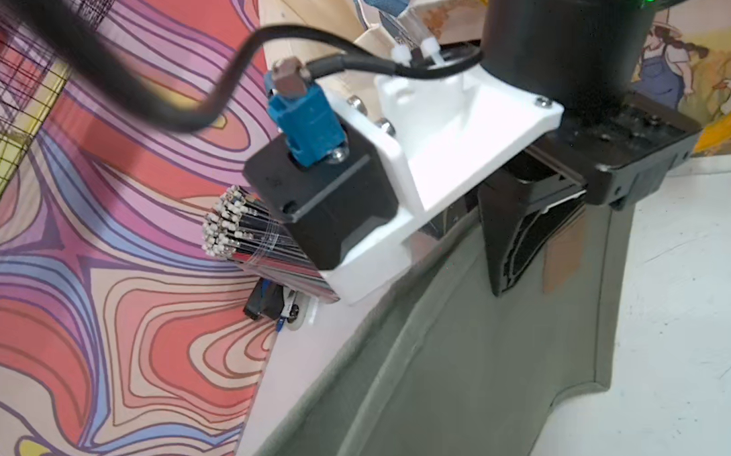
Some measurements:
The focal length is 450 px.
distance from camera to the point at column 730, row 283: 320 millimetres
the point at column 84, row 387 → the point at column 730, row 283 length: 706 millimetres
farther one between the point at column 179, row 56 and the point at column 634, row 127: The point at column 179, row 56
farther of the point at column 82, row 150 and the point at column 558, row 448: The point at column 82, row 150
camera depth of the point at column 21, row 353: 567 millimetres
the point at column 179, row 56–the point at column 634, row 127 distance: 649 millimetres
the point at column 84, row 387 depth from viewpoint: 603 millimetres
